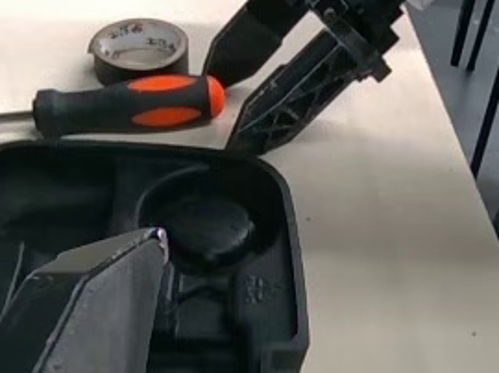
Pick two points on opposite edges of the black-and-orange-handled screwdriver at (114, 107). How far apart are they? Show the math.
True size ≈ 9.0 cm
Edges: (33, 118), (224, 94)
Size in the image = √((224 − 33)² + (118 − 94)²) = 193 px
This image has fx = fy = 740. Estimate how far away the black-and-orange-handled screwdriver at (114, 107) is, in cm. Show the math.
Depth = focal length × true size ÷ size in the image = 740 × 9.0 ÷ 193 = 34.5 cm
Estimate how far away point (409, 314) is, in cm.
30.0
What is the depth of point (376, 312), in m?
0.298
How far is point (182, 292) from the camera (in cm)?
27.3
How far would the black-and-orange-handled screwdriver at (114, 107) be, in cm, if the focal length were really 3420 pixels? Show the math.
Depth = focal length × true size ÷ size in the image = 3420 × 9.0 ÷ 193 = 159.5 cm
